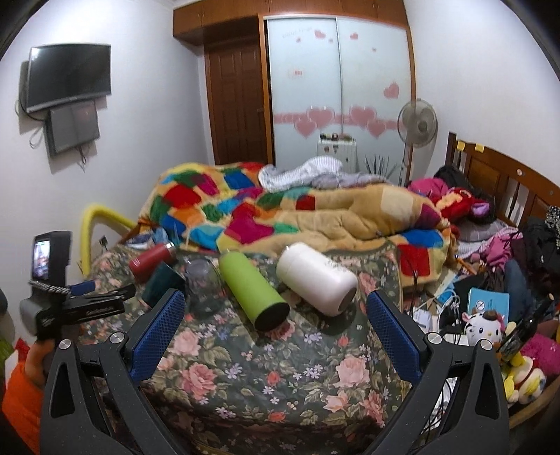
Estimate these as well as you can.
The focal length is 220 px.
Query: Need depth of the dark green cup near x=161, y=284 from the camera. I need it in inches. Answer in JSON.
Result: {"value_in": 14.0}
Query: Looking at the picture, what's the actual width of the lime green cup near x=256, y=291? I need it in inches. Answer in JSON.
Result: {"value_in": 2.4}
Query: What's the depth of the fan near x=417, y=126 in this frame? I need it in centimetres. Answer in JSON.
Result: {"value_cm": 127.3}
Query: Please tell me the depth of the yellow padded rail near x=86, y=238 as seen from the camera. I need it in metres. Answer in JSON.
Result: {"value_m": 0.976}
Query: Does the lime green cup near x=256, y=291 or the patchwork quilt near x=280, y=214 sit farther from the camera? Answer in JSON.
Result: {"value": "patchwork quilt"}
